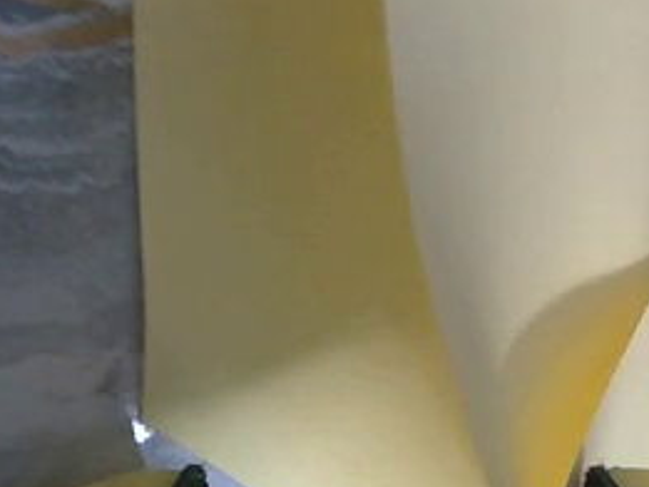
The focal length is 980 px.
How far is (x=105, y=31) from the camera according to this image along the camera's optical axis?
0.08 m

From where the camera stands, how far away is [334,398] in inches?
3.89

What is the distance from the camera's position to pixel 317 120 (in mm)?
91

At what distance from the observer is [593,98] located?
12.5 centimetres

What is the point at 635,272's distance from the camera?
0.466 feet

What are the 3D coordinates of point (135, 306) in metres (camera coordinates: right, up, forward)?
(-0.017, -0.006, 0.092)

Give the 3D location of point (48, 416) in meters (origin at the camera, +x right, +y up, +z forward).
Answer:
(-0.024, -0.015, 0.090)

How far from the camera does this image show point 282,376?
0.317ft

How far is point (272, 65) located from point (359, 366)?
0.103 ft

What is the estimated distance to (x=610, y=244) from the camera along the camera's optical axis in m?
0.14

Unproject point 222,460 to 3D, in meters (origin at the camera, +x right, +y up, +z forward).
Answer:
(-0.010, -0.022, 0.101)

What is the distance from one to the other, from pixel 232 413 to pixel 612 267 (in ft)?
0.21

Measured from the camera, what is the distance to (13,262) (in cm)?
8.3

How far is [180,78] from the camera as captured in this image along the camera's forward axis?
86 millimetres
